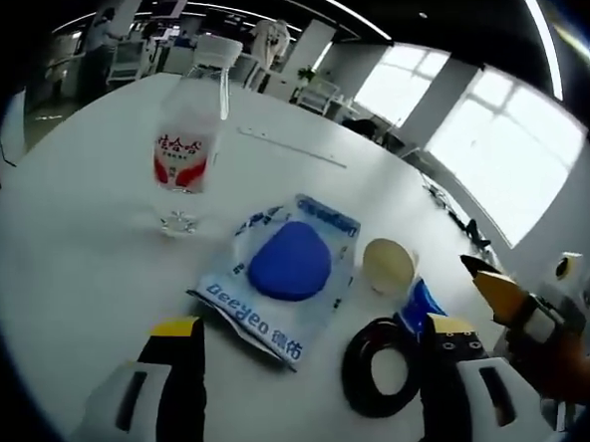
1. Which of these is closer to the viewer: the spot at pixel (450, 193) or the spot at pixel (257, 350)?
spot at pixel (257, 350)
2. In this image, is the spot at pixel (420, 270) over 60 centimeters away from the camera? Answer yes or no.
No
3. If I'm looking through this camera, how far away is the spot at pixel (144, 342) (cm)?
10.5
